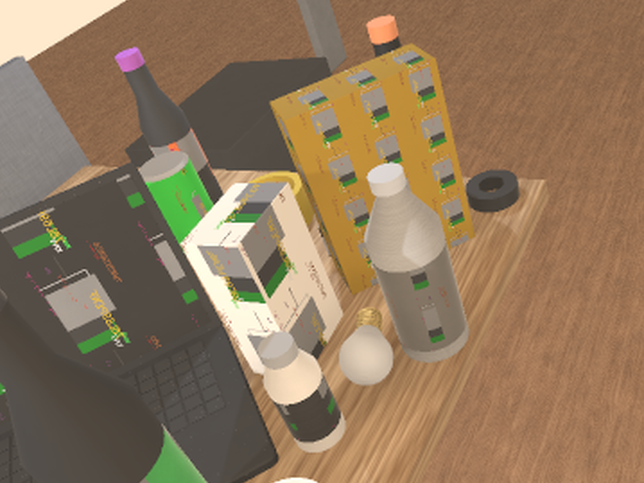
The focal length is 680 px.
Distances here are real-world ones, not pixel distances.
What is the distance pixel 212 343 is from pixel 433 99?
13.55 inches

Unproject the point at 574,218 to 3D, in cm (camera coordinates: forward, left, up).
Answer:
(203.2, -78.0, 7.5)

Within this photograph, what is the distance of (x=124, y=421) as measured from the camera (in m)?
0.423

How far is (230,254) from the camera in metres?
0.589

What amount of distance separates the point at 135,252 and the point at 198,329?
0.349ft

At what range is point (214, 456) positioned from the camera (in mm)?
616

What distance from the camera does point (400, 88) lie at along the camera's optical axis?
0.651 m

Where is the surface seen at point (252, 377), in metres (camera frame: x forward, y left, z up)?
(0.700, 0.070, -0.139)

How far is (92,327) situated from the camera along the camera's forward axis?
73.4 centimetres

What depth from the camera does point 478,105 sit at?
2804mm

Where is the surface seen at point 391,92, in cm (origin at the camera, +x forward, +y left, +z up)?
(65.0, -6.7, 14.0)

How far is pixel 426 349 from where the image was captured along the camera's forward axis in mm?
625

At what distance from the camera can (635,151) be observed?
7.228 feet

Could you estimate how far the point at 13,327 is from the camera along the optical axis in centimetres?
38.7
